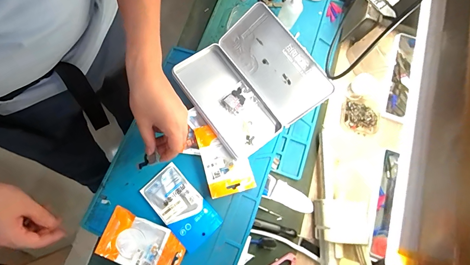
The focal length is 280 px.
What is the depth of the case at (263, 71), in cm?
47.1
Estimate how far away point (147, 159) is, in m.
0.432
